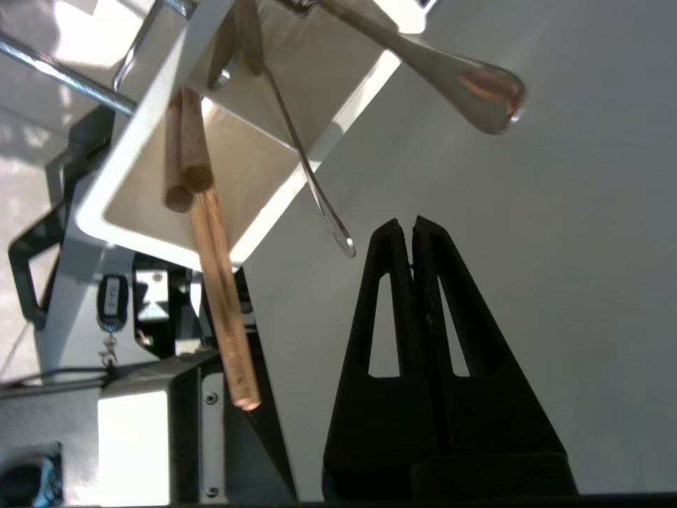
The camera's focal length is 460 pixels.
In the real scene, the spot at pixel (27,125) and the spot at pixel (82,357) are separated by 37.9 centimeters, point to point.
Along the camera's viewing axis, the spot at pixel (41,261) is 64.2 centimeters out.
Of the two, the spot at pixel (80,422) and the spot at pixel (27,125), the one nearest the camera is the spot at pixel (80,422).
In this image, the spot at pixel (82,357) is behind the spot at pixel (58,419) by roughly 28.8 centimeters.
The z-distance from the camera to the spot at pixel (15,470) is 37.9 centimeters.
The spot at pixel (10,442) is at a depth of 37.8 centimeters.
